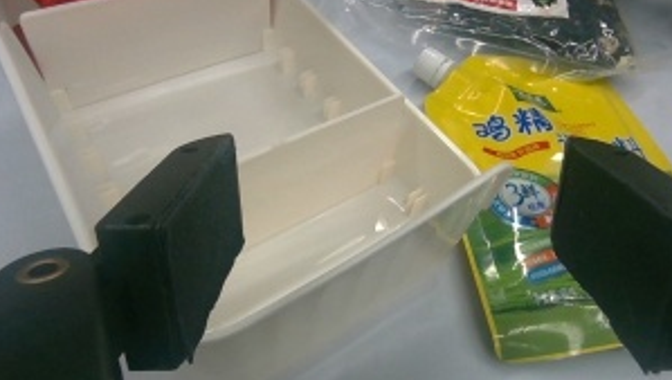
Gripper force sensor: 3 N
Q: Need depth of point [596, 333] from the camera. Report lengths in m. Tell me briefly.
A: About 0.199m from the camera.
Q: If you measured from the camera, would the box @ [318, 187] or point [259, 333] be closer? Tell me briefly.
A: Should be point [259, 333].
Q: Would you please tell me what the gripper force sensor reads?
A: 3 N
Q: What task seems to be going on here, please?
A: Possibly picking up or sorting packaged items
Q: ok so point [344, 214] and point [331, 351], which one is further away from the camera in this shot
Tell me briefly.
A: Looks like point [344, 214].
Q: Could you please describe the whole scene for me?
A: A white plastic bin with a divider sits on a pale surface, next to a yellow and green pouch with Chinese writing and a white cap. Part of a clear plastic package with dark contents is visible at the top right. Two black gripper fingers reach in from the left and right sides.
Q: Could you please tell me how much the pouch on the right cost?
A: I can't tell what it cost from this photo.
